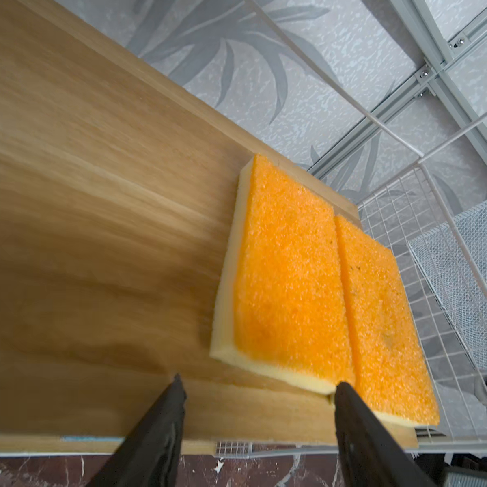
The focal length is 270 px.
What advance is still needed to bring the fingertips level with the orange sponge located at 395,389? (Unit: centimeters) about 3.5 cm
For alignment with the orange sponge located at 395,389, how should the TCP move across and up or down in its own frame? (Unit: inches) 2.9 in to the right / 1.7 in down
